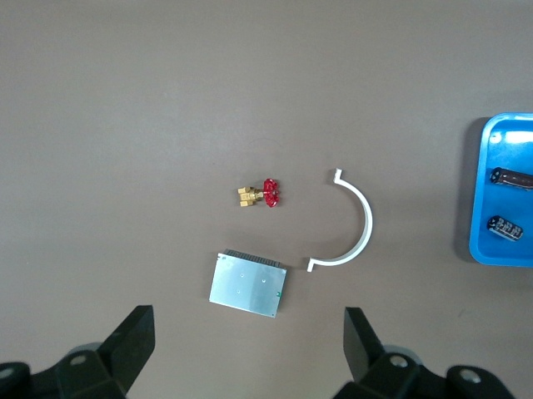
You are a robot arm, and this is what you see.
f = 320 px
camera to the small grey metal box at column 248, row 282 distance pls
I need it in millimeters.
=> 603 millimetres.
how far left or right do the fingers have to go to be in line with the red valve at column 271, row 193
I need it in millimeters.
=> Right 13 millimetres.
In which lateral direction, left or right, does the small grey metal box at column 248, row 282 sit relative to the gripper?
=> Left.
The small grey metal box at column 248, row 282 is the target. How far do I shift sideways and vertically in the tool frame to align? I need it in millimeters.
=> Left 29 millimetres, down 124 millimetres.
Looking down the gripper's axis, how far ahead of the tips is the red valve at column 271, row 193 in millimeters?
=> 413 millimetres.
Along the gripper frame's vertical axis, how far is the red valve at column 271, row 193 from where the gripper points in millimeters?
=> Up 43 millimetres.
